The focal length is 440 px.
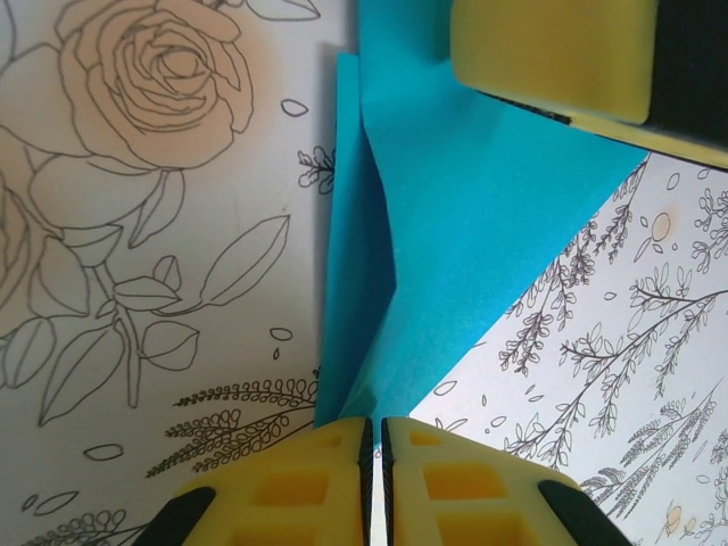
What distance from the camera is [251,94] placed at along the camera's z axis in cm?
7.2

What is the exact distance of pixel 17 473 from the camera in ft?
0.223

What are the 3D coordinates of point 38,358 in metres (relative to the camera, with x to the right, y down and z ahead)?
(-0.050, 0.013, 0.066)

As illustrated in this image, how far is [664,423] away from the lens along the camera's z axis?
0.536ft

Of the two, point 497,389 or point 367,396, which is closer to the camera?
point 367,396

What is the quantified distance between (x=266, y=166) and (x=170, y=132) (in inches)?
0.62

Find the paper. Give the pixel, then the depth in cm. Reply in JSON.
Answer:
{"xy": [477, 228], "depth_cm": 9.8}

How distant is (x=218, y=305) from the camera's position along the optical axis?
77mm

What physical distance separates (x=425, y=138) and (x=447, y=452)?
0.189 feet

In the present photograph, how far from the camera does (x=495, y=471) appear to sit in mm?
67

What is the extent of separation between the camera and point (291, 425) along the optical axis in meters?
0.089

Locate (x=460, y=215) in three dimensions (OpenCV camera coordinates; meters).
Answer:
(0.020, -0.012, 0.095)

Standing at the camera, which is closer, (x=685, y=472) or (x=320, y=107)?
(x=320, y=107)

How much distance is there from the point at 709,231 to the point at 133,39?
17.3 centimetres

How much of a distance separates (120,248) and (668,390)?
17.9 centimetres

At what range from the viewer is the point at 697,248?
14.7cm

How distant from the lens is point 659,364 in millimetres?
152
